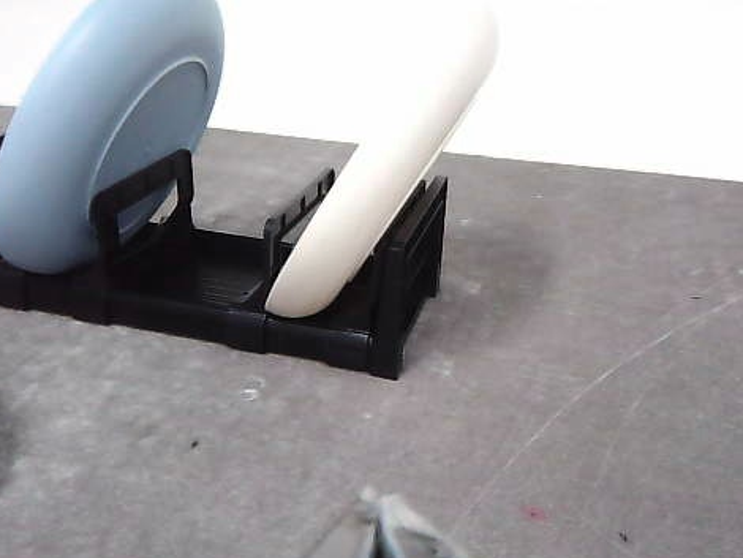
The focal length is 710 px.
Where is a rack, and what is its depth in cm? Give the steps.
Location: (182, 279)
Edges: (135, 326), (155, 161)
Apparent size = √((155 - 135)² + (326 - 161)²) = 166 px
Actual size ≈ 10.4 cm
Depth = focal length · actual size / apparent size = 710 · 10.4 / 166 = 44.5 cm
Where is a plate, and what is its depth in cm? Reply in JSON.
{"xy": [122, 94], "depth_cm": 34.8}
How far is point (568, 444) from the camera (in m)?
0.344
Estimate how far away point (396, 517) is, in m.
0.117
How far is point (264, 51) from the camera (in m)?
0.749
